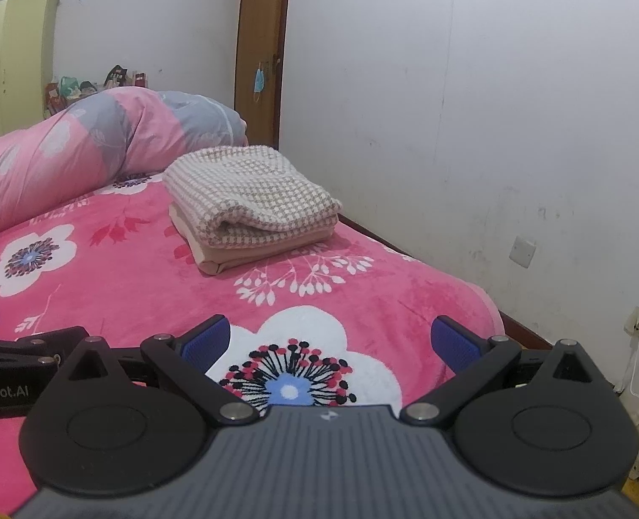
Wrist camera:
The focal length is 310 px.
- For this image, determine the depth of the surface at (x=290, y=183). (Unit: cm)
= 54.4
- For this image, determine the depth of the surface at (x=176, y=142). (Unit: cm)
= 85.6
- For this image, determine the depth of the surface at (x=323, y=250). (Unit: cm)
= 53.6
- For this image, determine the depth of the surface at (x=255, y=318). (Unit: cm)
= 38.3
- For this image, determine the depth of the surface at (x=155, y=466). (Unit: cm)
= 3.9
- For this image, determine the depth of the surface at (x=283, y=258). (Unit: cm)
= 50.7
